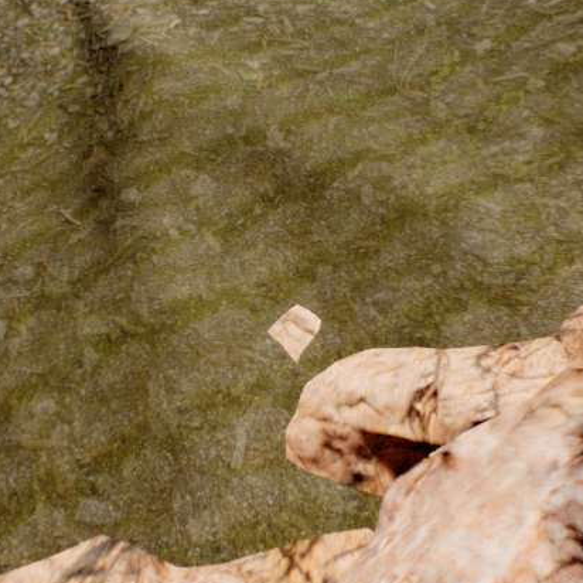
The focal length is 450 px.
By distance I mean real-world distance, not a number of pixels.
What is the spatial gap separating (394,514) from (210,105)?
16.0 m

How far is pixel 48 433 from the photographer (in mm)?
12602

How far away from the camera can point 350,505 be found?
10003 mm

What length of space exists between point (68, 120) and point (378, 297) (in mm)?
17526

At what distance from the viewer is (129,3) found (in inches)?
957

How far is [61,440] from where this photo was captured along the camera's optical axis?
12.4 meters

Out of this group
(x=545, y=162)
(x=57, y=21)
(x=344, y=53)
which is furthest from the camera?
(x=57, y=21)

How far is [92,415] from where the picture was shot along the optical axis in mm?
12506

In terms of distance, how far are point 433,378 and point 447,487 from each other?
97.1 inches

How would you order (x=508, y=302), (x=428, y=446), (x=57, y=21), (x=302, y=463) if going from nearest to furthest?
1. (x=428, y=446)
2. (x=302, y=463)
3. (x=508, y=302)
4. (x=57, y=21)

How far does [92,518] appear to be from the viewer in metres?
11.1

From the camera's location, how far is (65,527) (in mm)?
11143

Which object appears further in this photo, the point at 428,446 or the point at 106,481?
the point at 106,481

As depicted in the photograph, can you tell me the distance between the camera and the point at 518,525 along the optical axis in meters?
6.15

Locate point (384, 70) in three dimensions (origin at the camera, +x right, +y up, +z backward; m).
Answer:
(3.78, 9.11, -18.27)

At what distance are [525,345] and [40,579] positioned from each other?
40.1 ft

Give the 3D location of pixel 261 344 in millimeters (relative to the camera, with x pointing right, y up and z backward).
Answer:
(-854, -1446, -12594)

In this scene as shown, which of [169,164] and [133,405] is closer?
[133,405]

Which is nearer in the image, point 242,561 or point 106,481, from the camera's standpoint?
point 242,561

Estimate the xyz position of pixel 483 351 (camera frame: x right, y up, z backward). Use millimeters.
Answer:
(4522, -1401, -10793)

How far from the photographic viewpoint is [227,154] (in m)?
16.9

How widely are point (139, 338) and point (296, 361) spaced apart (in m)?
4.73

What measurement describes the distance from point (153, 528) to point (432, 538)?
6527mm
